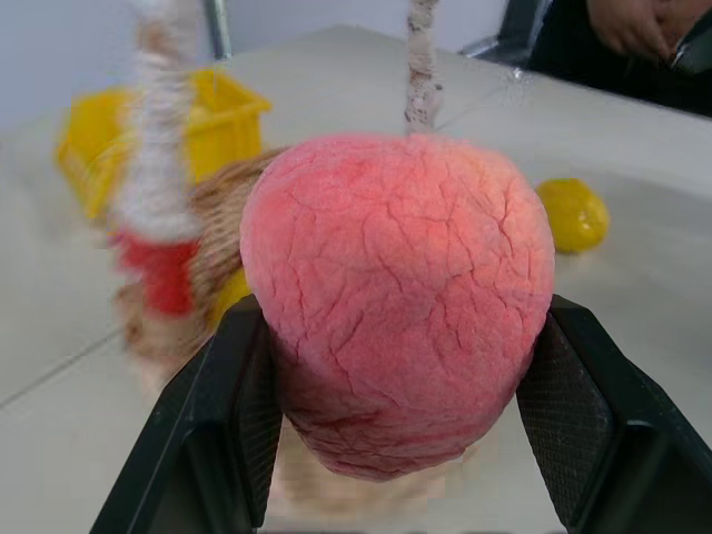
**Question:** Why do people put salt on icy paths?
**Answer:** Salt lowers the freezing point of water, which helps the ice melt.

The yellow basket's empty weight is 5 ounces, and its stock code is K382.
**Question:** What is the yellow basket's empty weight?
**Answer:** The yellow basket's empty weight is 5 ounces.

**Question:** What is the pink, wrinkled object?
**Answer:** It looks like a fake peach.

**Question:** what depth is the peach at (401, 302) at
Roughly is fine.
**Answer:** About 68 mm from the camera.

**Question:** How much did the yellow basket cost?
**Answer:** Can't tell from the photo.

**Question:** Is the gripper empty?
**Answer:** No, it is holding something.

